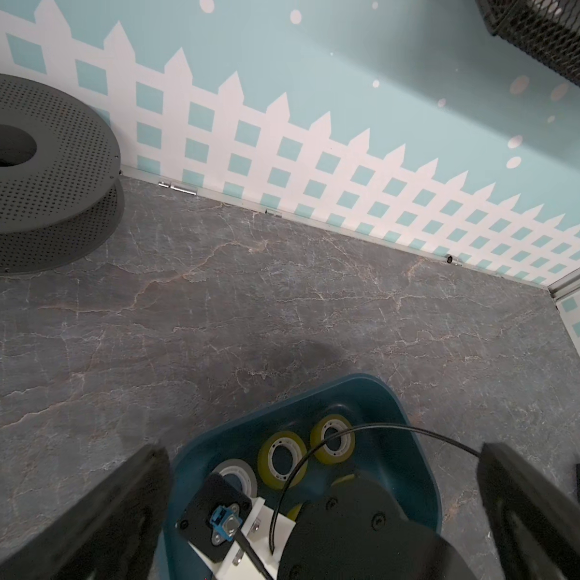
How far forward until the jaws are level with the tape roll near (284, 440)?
16.5 cm
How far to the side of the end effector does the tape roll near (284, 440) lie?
left by 3.5 cm
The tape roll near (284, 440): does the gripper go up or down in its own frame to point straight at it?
down
